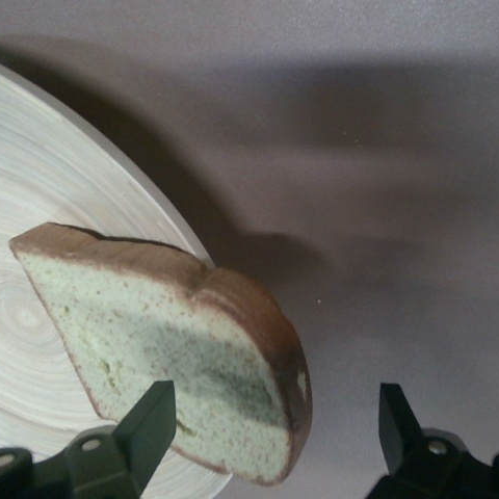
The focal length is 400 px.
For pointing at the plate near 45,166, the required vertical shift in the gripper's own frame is up.
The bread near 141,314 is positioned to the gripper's left.
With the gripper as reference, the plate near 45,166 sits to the left.
